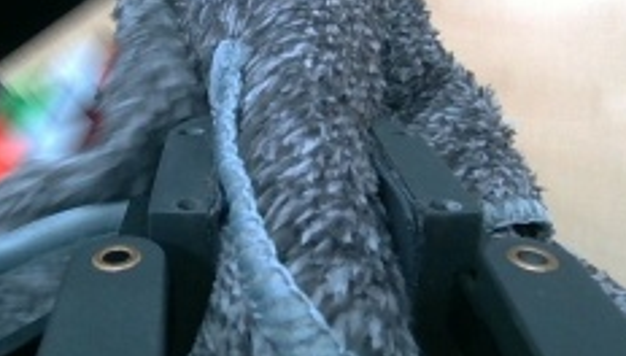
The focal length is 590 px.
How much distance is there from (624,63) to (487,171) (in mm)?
223

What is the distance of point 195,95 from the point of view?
0.334 feet

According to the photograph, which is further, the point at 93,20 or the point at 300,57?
the point at 93,20

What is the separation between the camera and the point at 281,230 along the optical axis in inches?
3.05

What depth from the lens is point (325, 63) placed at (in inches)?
3.58

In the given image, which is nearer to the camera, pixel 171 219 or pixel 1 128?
pixel 171 219

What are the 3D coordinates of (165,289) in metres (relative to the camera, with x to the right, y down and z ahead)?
(-0.016, 0.012, 0.064)

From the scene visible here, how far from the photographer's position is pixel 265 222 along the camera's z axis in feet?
0.259

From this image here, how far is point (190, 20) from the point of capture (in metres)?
0.116

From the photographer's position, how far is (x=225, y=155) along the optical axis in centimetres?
8.7

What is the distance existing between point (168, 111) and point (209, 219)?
0.031 meters

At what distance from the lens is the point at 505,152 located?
111 mm

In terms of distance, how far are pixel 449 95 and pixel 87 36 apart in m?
0.417

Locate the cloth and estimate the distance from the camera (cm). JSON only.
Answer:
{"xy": [306, 76], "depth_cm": 8.9}

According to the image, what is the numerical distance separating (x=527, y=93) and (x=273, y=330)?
0.819ft

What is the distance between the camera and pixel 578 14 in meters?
0.322

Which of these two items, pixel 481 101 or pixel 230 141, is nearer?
pixel 230 141

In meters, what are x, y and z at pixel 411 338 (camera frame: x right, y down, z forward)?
(0.012, 0.020, 0.076)
